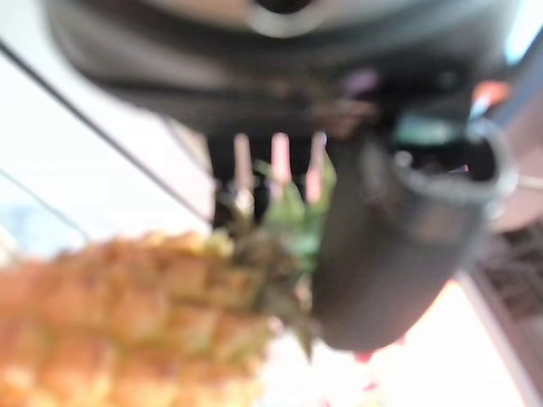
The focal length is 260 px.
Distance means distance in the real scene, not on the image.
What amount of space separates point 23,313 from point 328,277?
86mm

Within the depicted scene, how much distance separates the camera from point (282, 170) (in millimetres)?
136

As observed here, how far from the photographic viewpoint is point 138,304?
0.08m

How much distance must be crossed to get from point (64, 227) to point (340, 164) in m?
0.24

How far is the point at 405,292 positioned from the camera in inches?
2.50

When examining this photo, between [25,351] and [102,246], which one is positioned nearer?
[25,351]

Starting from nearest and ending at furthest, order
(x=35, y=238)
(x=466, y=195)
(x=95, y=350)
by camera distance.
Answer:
1. (x=466, y=195)
2. (x=95, y=350)
3. (x=35, y=238)

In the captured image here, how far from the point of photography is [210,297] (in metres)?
0.09

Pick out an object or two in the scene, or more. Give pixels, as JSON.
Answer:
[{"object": "pineapple", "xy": [127, 321]}]

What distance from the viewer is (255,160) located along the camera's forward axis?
128 millimetres

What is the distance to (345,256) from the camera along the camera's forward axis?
0.223ft

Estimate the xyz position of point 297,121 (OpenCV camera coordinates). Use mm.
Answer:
(4, -25, 69)

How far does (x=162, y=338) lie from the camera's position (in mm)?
82

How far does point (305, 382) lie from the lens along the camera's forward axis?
20.2 cm

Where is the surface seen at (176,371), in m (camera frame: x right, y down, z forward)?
(-0.034, 0.050, 0.081)

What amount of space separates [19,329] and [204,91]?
0.256ft

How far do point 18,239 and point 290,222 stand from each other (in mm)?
179

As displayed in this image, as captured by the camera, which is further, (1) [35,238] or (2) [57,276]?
(1) [35,238]
